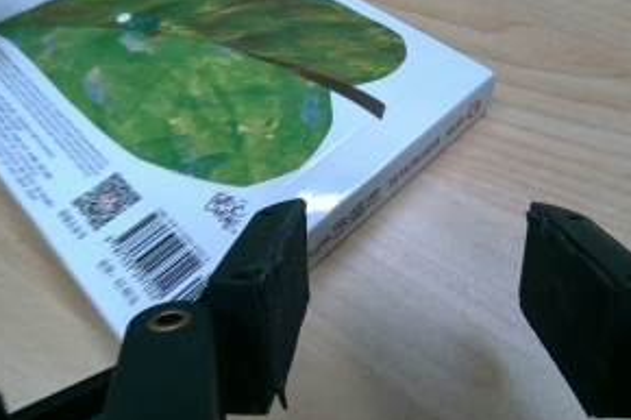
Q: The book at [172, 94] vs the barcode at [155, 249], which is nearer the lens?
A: The barcode sits closer.
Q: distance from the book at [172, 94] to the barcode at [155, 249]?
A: ~6.2 cm
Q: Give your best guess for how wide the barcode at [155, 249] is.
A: Maybe 1.4 cm.
